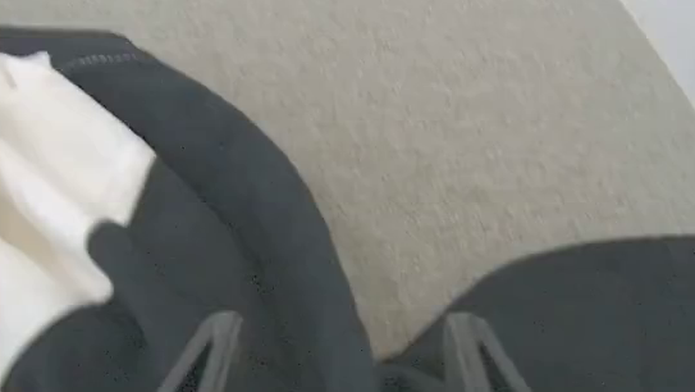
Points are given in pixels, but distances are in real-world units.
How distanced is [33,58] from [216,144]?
7.5 cm

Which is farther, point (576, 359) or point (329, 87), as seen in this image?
point (329, 87)

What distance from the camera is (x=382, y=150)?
0.831 feet

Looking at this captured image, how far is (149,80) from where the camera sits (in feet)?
0.723

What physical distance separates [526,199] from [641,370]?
2.99 inches

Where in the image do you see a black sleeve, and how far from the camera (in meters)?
(284, 217), 0.187 meters

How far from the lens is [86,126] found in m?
0.202

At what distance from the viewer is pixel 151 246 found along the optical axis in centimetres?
18.0

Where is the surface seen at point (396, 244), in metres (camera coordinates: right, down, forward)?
(0.017, 0.017, 0.222)

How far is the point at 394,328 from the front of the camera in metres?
0.199

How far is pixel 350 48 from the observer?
0.979 feet

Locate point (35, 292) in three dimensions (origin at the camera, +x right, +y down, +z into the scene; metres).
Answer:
(-0.082, 0.025, 0.164)

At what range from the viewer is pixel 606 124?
0.290 m

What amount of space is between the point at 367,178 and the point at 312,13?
11.0cm

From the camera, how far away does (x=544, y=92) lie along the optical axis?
299 millimetres

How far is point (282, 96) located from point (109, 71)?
0.071m

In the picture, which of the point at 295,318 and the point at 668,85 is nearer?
the point at 295,318

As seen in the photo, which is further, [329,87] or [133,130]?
[329,87]
